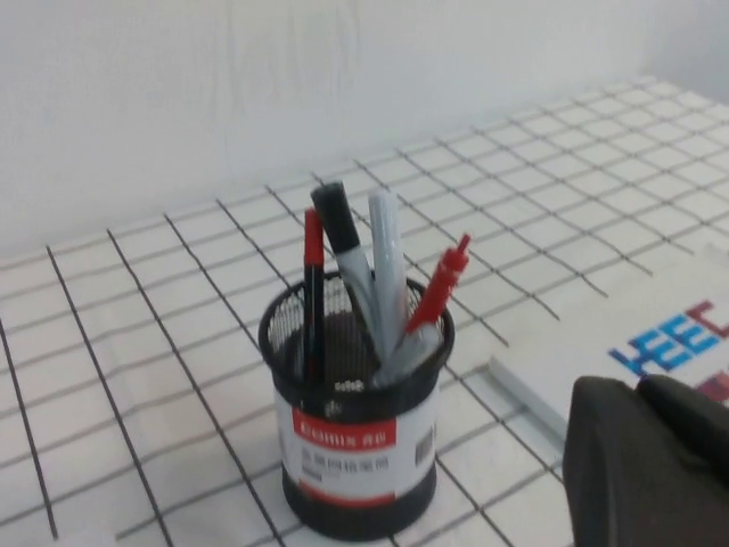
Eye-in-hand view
Along the viewing direction, how far away is the point at (450, 452) (mm)? I'd say 391mm.
Along the viewing direction, how far away is the point at (187, 79) (mm)? I'd say 566mm.
Along the viewing direction, how far away is the point at (484, 466) (mm)? I'd say 383mm.
Along the viewing direction, how far away is the point at (105, 360) (mm)? I'd say 464mm.
Along the viewing direction, how far away is the point at (457, 372) (mm)? I'd say 444mm.
Along the viewing direction, how far away is the point at (246, 300) (mm)? I'd say 515mm.
Estimate the distance from the camera to the point at (73, 391). In mm, please. Maybe 440mm.
